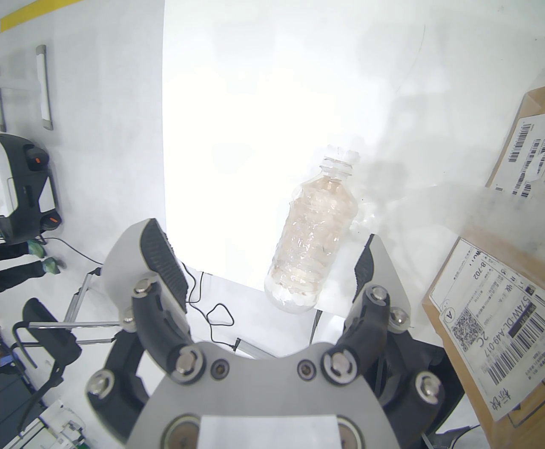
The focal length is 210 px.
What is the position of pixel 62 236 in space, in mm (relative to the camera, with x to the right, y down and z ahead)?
(-1620, 80, 1530)

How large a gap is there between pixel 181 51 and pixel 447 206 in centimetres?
34.5

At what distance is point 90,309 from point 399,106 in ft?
7.71

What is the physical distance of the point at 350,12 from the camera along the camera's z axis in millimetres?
173

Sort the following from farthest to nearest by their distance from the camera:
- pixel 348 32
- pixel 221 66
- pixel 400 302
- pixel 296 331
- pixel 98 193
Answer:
pixel 98 193, pixel 296 331, pixel 221 66, pixel 348 32, pixel 400 302

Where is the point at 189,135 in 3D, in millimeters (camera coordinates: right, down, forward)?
(-99, -120, 263)

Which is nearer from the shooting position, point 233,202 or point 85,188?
point 233,202

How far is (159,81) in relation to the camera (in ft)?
2.95

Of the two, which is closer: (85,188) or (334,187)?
(334,187)

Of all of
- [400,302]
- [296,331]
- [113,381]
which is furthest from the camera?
[296,331]

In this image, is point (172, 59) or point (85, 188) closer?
point (172, 59)

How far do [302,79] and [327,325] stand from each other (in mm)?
659

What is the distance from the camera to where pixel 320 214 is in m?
0.22

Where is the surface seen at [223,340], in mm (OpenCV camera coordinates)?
(-265, 725, 1271)

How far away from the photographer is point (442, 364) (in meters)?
0.61

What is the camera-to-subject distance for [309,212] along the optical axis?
22.8 cm

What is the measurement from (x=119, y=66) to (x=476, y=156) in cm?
139.5

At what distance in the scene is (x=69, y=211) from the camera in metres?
1.41

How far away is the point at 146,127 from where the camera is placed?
0.99 m

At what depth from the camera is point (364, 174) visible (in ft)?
0.71

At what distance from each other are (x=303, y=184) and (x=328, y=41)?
139mm

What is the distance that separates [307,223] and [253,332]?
1.14 meters

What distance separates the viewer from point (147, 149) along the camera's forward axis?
1.03 metres
